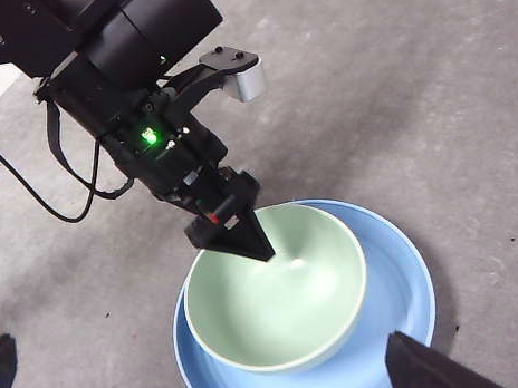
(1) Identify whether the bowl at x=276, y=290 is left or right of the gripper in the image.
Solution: Looks like right.
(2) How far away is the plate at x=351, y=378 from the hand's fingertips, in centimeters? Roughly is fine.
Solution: 27 cm, roughly.
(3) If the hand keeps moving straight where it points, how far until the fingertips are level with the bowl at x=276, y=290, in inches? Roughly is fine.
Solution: Approx. 10 in.
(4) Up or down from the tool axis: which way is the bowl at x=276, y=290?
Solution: It's down.
